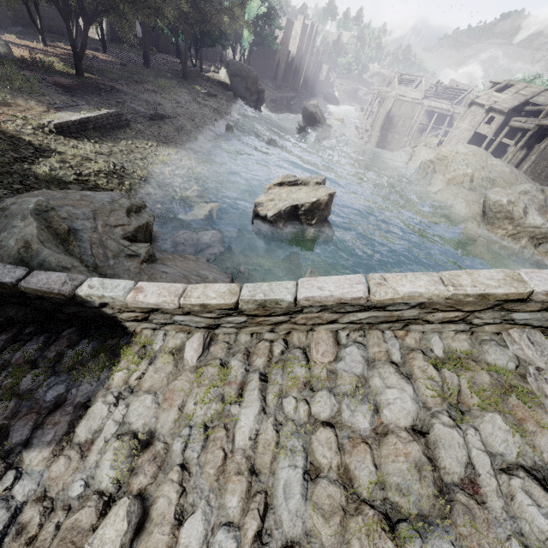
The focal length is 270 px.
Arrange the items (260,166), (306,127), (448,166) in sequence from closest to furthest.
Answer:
(260,166) < (448,166) < (306,127)

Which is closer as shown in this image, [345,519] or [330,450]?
[345,519]

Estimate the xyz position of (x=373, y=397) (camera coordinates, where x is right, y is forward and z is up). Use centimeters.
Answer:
(95, 260, -117)

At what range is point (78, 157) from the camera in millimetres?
8930

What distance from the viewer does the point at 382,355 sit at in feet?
9.66

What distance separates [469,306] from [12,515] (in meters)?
4.50

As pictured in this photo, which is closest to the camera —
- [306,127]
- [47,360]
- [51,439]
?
[51,439]

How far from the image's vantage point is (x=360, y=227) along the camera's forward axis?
14.0 metres

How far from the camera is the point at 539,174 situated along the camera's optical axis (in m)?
26.9

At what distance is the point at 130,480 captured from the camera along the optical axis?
242cm

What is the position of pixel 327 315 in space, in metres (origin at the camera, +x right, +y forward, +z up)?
(0.61, 3.11, -0.47)

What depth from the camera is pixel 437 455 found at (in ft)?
7.18

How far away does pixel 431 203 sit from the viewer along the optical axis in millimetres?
21250

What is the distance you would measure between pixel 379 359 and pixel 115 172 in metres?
9.90

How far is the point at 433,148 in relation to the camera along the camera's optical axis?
40.8 meters

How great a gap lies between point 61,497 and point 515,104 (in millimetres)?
47952

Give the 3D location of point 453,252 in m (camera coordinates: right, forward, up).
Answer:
(10.67, 16.30, 1.30)

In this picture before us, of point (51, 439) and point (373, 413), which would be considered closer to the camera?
point (373, 413)

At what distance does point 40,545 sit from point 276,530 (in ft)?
6.05

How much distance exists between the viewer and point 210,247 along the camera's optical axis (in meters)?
8.32

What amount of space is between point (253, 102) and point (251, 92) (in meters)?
1.13

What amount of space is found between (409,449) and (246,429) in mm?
1422

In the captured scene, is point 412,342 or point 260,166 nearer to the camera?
point 412,342
